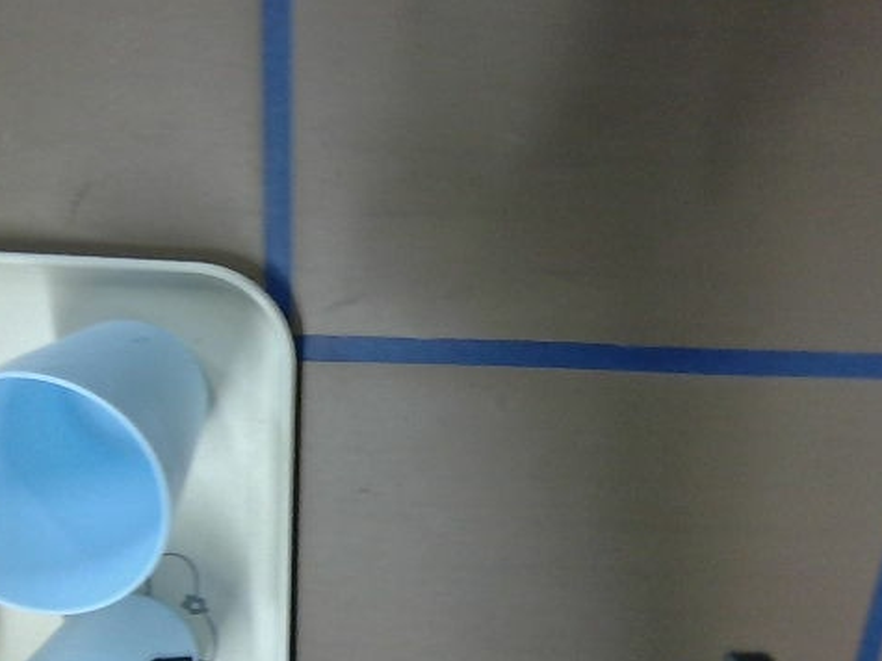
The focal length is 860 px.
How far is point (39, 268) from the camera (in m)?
0.304
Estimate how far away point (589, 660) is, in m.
0.353
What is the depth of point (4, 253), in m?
0.299
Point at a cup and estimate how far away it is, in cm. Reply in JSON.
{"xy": [47, 465], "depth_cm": 28.6}
